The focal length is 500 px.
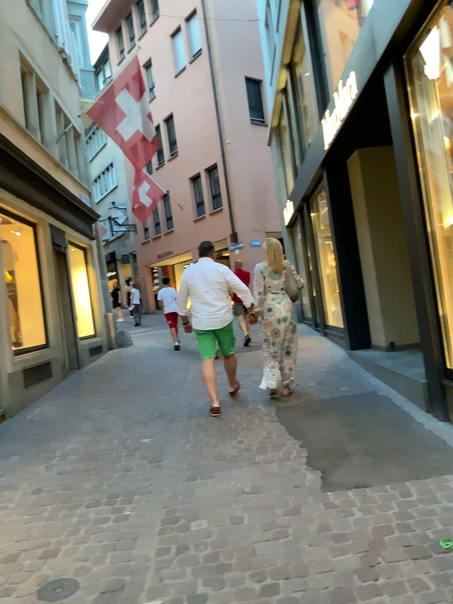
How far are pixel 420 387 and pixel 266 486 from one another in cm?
173

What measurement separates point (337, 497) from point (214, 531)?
28.3 inches

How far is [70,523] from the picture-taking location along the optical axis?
117 inches

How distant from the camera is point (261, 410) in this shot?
490 cm

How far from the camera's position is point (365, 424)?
4023mm

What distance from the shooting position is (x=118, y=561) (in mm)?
2537

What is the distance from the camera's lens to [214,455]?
3863 millimetres

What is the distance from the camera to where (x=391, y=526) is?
2.47 m

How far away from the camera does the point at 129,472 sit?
3.73m

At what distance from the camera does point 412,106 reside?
12.8 ft

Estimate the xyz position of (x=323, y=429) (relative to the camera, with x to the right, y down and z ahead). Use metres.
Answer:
(0.79, 1.09, 4.07)

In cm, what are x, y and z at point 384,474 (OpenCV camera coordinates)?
(97, 109, 307)

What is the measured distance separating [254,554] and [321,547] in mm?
319

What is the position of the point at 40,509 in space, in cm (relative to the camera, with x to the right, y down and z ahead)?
(-119, 138, 322)

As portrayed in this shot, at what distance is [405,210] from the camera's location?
389 cm
